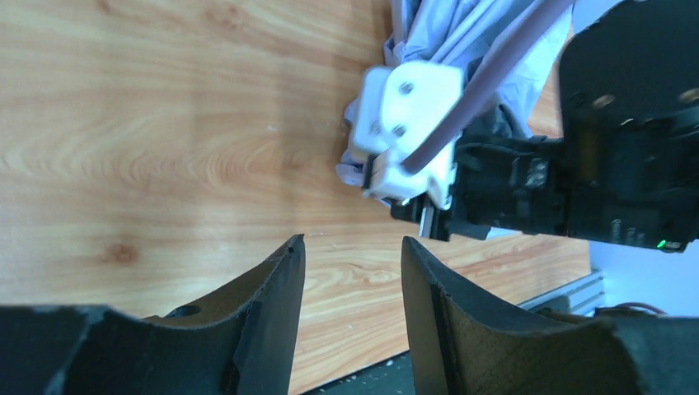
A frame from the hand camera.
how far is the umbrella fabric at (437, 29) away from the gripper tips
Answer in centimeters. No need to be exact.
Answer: 22
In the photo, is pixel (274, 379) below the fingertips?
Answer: yes
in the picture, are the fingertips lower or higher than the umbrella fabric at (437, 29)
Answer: lower
